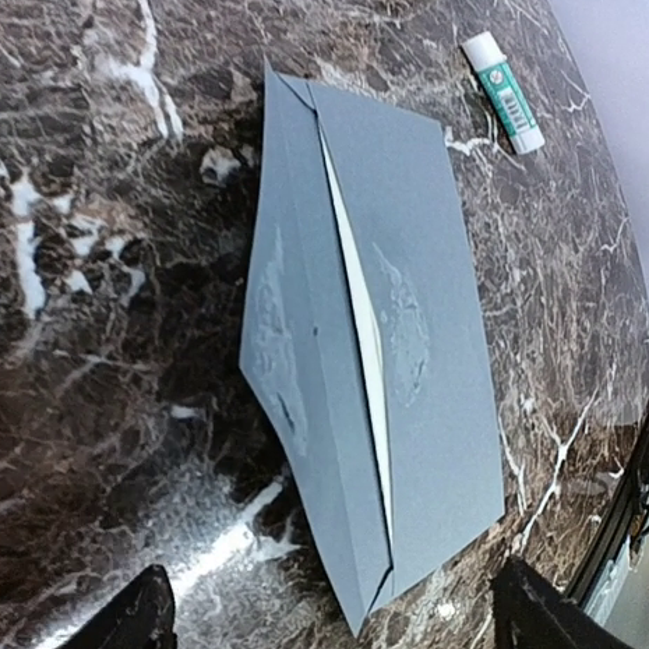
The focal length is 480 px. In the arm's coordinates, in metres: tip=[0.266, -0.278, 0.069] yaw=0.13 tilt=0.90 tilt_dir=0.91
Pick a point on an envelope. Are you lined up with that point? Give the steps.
Envelope: at (366, 367)
Going straight down, the gripper lands at: (209, 537)
Gap right in the picture ~ 0.064 m
Gap up in the picture ~ 0.055 m
Picture right, in the arm's axes = (cos(yaw), sin(yaw)) = (cos(0.13), sin(0.13)) = (0.992, 0.130)
Picture up, in the arm's axes = (-sin(yaw), cos(yaw)) = (-0.130, 0.992)
Move = gap right * picture right + gap up * picture up = 0.064 * (0.992, 0.130) + 0.055 * (-0.130, 0.992) = (0.056, 0.063) m
New position = tip + move = (0.266, -0.278) + (0.056, 0.063) = (0.322, -0.215) m
Distance to move = sqrt(0.056**2 + 0.063**2) = 0.084 m
Lined up (within 0.02 m)? 0.084 >= 0.02, so no
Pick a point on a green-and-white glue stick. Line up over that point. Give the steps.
Green-and-white glue stick: at (483, 53)
Going straight down, the gripper lands at: (209, 537)
Gap right in the picture ~ 0.175 m
Gap up in the picture ~ 0.269 m
Picture right, in the arm's axes = (cos(yaw), sin(yaw)) = (cos(0.13), sin(0.13)) = (0.992, 0.130)
Picture up, in the arm's axes = (-sin(yaw), cos(yaw)) = (-0.130, 0.992)
Move = gap right * picture right + gap up * picture up = 0.175 * (0.992, 0.130) + 0.269 * (-0.130, 0.992) = (0.139, 0.290) m
New position = tip + move = (0.266, -0.278) + (0.139, 0.290) = (0.405, 0.012) m
Distance to move = sqrt(0.139**2 + 0.290**2) = 0.322 m
Already lined up (within 0.02 m)? 0.322 >= 0.02, so no
